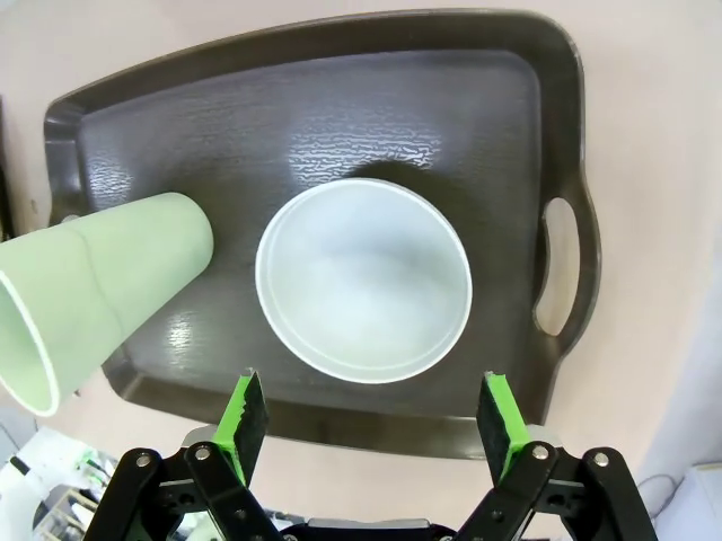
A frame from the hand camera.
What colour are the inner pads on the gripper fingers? The pads are bright green.
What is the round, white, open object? A bowl
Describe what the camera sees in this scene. A dark tray with a cut-out handle lies on a pale surface, with a white bowl on it and a light green cup lying on its side at the left. Two black gripper fingers with bright green tips reach in from the bottom edge. Some clutter is visible in the lower left corner.
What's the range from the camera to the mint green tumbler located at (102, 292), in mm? 164 millimeters.
